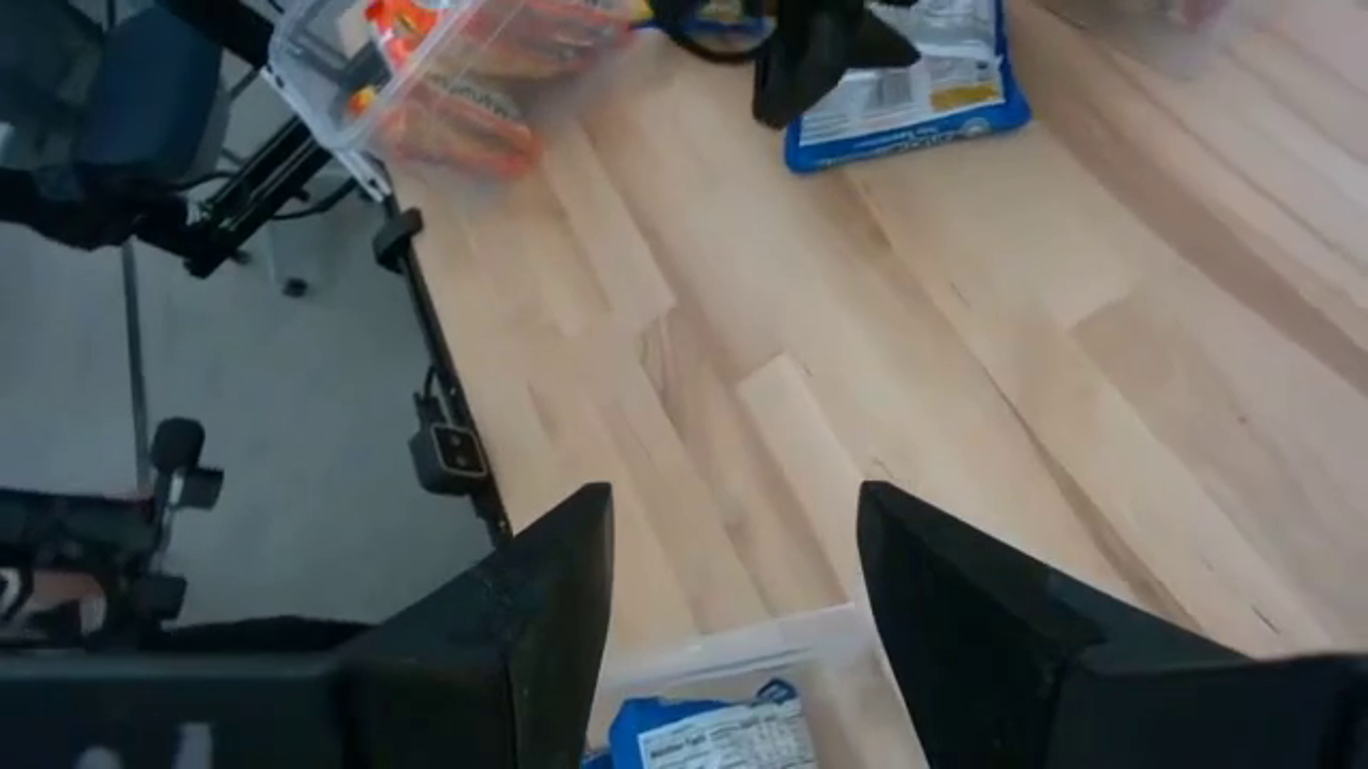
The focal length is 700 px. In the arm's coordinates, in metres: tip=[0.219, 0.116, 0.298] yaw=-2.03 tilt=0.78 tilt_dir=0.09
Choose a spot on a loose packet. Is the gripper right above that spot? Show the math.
Loose packet: at (898, 97)
Where the gripper would land: (962, 566)
Gap right in the picture ~ -0.003 m
Gap up in the picture ~ 0.285 m
Picture right, in the arm's axes = (cos(yaw), sin(yaw)) = (cos(-2.03), sin(-2.03)) = (-0.443, -0.896)
Picture up, in the arm's axes = (-sin(yaw), cos(yaw)) = (0.896, -0.443)
Move = gap right * picture right + gap up * picture up = -0.003 * (-0.443, -0.896) + 0.285 * (0.896, -0.443) = (0.257, -0.124) m
Goal = tip + move = (0.219, 0.116) + (0.257, -0.124) = (0.476, -0.008) m
Distance to move = sqrt(0.257**2 + (-0.124)**2) = 0.285 m
Lined up (within 0.02 m)? 0.285 >= 0.02, so no
